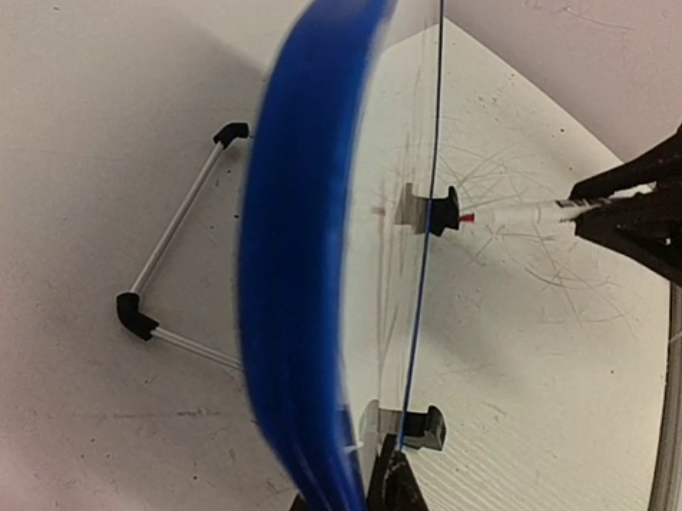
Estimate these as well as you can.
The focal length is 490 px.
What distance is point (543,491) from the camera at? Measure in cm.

Close to 25.4 cm.

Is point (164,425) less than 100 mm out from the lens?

no

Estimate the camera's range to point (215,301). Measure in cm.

Roughly 25.1 cm.

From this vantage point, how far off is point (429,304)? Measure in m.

Around 0.305 m.

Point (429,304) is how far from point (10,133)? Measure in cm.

Estimated: 28.7 cm.

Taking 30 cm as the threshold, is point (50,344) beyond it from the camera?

no

